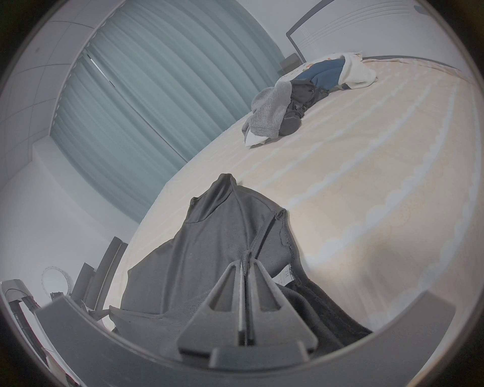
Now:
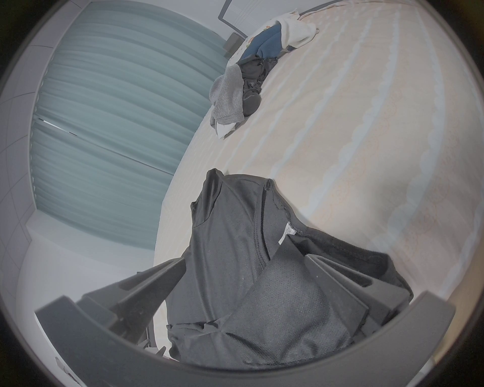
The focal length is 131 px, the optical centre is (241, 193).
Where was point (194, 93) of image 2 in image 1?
[237, 95]
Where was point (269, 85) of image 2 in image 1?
[313, 114]
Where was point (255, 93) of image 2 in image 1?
[297, 116]
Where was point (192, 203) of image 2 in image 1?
[193, 198]
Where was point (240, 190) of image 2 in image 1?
[248, 207]
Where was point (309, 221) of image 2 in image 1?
[311, 272]
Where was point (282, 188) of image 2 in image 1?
[294, 224]
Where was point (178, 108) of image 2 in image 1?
[216, 103]
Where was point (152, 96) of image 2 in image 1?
[197, 81]
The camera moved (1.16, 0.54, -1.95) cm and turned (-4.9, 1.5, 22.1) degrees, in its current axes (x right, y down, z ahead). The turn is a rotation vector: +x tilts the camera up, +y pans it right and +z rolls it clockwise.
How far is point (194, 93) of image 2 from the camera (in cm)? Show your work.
Same point in image 1: (237, 95)
Lens distortion: too large to triangulate
Depth by eye ≈ 117.9 cm
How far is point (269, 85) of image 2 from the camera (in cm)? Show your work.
Same point in image 1: (313, 114)
Lens distortion: too large to triangulate
Depth by eye ≈ 29.9 cm
